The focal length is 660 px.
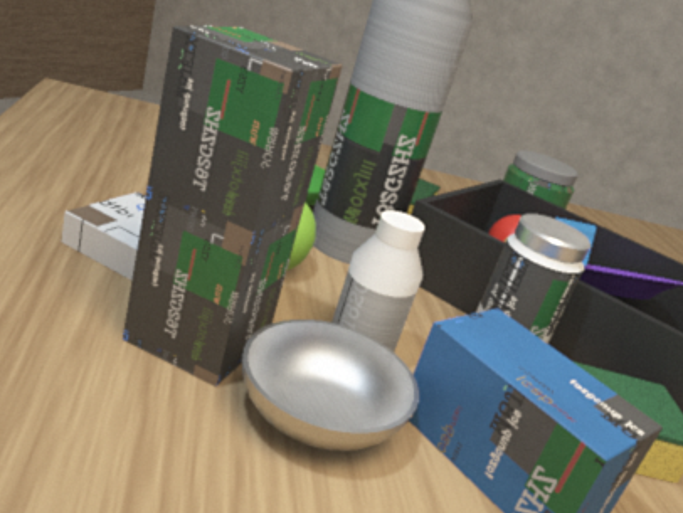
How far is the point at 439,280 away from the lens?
0.599m

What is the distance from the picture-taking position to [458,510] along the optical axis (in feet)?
1.202

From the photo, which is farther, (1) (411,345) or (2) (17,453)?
(1) (411,345)

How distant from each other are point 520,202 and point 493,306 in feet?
0.878

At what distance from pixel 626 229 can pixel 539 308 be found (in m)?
0.602

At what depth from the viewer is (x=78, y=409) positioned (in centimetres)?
35.8

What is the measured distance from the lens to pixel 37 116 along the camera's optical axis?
0.733 meters

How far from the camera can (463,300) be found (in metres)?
0.589

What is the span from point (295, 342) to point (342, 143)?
0.725 feet

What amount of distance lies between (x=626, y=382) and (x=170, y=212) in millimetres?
344

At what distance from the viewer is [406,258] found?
17.05 inches

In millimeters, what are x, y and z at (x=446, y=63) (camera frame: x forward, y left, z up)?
(547, -88, 162)

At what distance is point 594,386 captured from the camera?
0.386 meters

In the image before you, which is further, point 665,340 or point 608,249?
point 608,249

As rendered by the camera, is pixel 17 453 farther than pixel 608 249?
No

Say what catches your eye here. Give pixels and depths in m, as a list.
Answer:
- jar (537, 273): 0.478 m
- bottle (382, 280): 0.430 m
- box (527, 426): 0.356 m
- plate (626, 283): 0.555 m

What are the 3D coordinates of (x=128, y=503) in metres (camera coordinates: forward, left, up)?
(0.313, 0.101, -0.117)

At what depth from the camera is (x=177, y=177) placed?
36.8 cm
